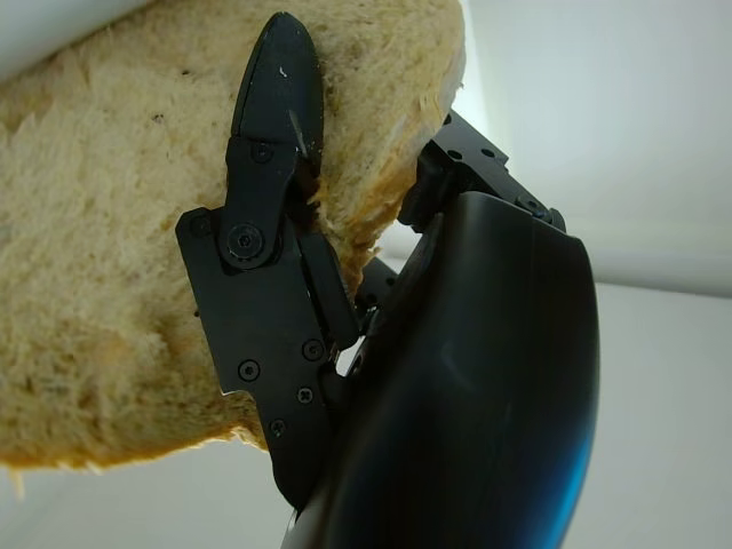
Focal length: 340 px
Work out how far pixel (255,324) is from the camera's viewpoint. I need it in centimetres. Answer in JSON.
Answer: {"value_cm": 7.8}
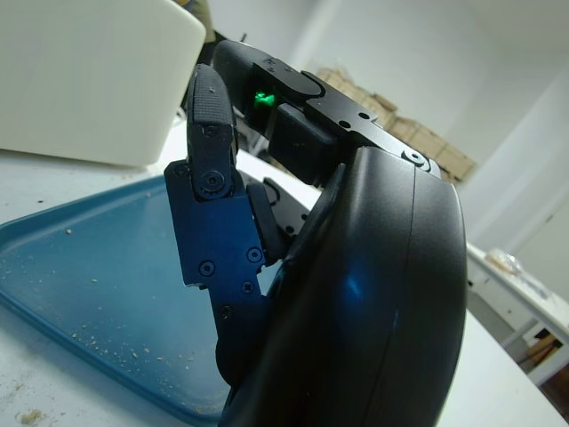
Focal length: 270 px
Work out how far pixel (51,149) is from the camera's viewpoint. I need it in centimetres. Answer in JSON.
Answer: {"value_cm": 21.4}
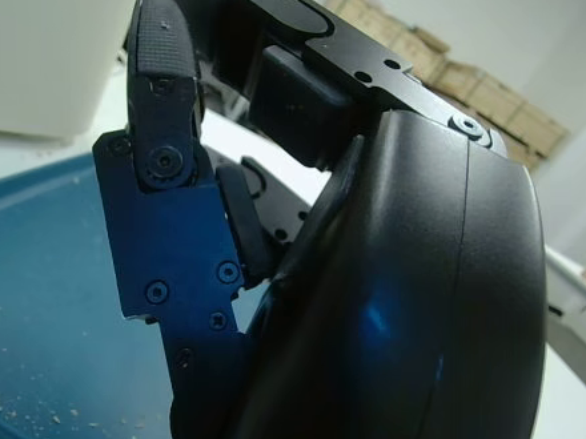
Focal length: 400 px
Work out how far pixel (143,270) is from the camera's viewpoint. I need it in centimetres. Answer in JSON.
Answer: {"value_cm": 7.2}
